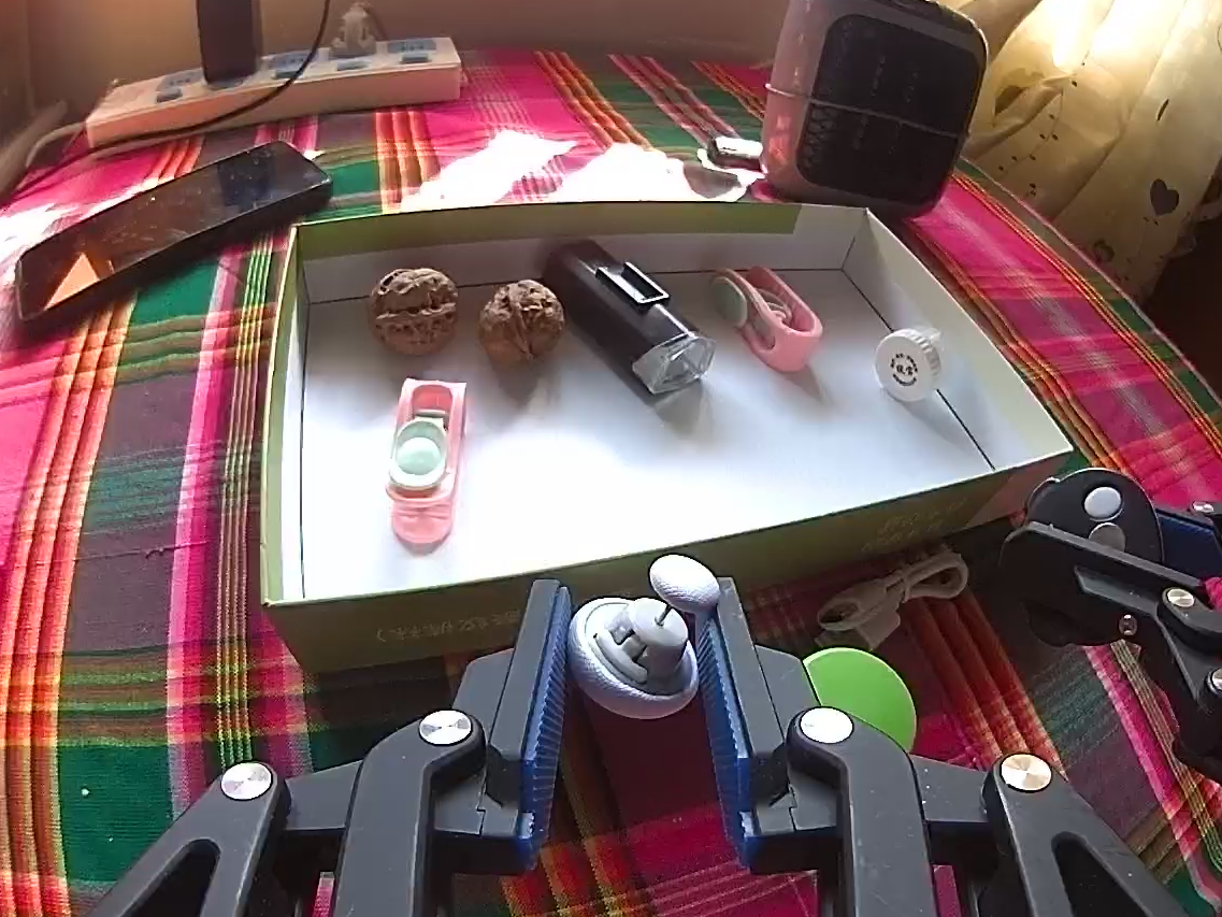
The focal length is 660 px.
- Suppose a person claims the green round lid at (862,696) is closer to the lens than the phone at (169,228). Is that person wrong or right?
= right
- If you listed the objects in the order a Hebrew reader scans a line, which comes first, the black flashlight at (631,319) or the green round lid at (862,696)?
= the green round lid
- If you swept your eyes down from the top edge of the picture, which of the white cap at (910,364) or the small grey-white round gadget at (631,653) would you come to first?
= the white cap
- Does moving the green round lid at (862,696) to the image centre require decreasing its x-coordinate?
= yes
- Imagine showing someone this image flipped left-to-right; which object would they see farther right, the white cap at (910,364) or the black flashlight at (631,319)?
= the black flashlight
- If the photo were cut vertically halfway between the phone at (169,228) and the white cap at (910,364), would the white cap at (910,364) be on the left or right piece?
= right
